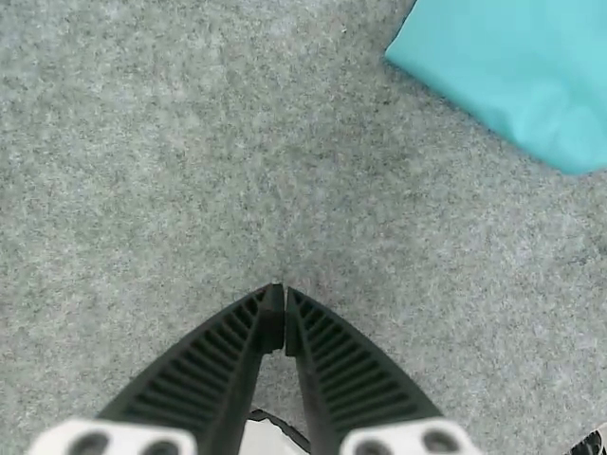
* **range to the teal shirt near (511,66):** 0.252 m
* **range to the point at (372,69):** 0.270 m
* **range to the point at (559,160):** 0.259 m
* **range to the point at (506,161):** 0.277 m
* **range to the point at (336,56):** 0.268 m
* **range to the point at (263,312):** 0.120 m
